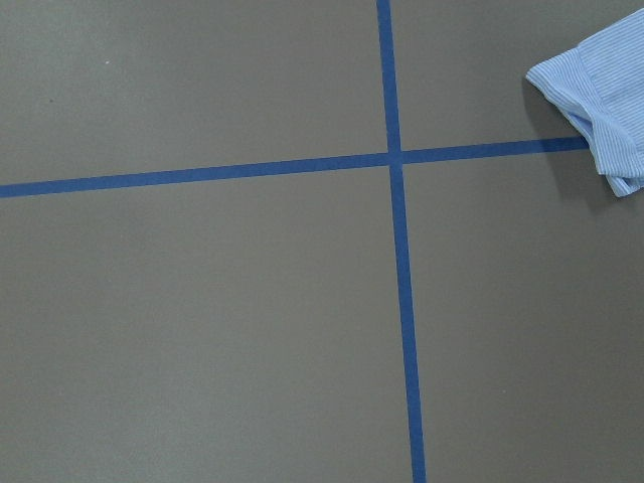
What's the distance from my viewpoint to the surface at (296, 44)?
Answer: 35.4 cm.
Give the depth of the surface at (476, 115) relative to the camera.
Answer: 34.8 cm.
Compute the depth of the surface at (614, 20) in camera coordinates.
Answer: 34.2 cm.
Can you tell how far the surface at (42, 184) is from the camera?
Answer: 36.7 cm.
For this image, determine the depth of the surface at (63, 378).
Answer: 36.9 cm.
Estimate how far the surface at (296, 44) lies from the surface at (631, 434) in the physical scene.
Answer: 38.4 cm.
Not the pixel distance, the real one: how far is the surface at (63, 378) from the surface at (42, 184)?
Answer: 15.4 cm.
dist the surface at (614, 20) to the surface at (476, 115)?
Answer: 12.2 cm.
